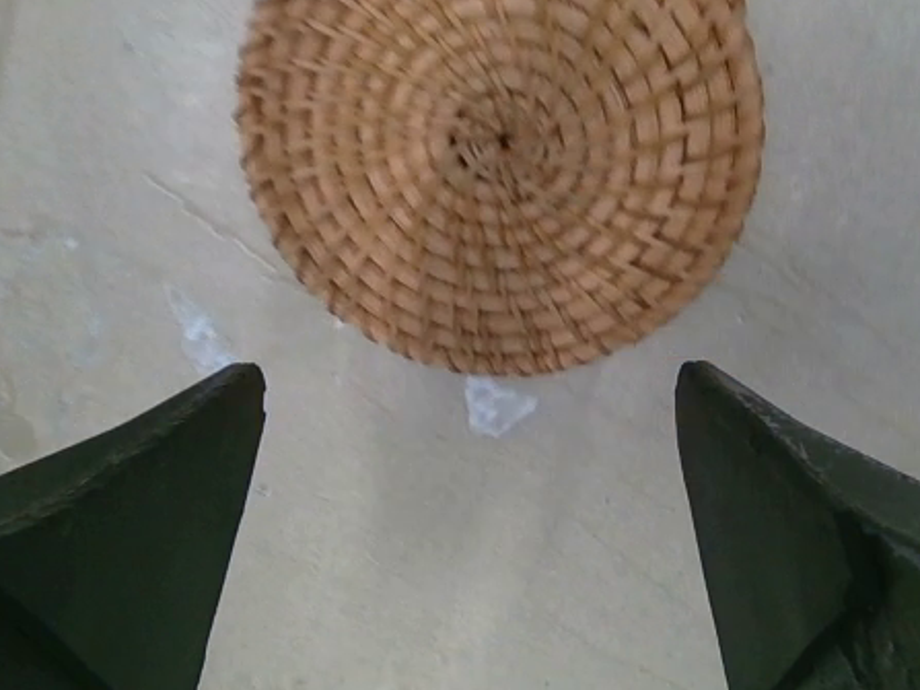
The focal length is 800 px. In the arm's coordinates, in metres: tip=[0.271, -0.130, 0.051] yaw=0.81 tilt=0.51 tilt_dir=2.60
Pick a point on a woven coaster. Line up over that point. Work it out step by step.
Woven coaster: pixel (499, 112)
Spot straight below the gripper: (493, 309)
Offset right in the picture ~ 0.003 m
Offset up in the picture ~ 0.045 m
Picture right, in the arm's axes = (cos(yaw), sin(yaw)) = (cos(0.81), sin(0.81)) = (0.689, 0.724)
Picture up, in the arm's axes = (-sin(yaw), cos(yaw)) = (-0.724, 0.689)
Move = offset right * picture right + offset up * picture up = 0.003 * (0.689, 0.724) + 0.045 * (-0.724, 0.689) = (-0.031, 0.033) m
New position = tip + move = (0.271, -0.130) + (-0.031, 0.033) = (0.240, -0.097) m
Distance to move = sqrt((-0.031)**2 + 0.033**2) = 0.045 m
Lined up before the move (within 0.02 m)? 0.045 >= 0.02, so no
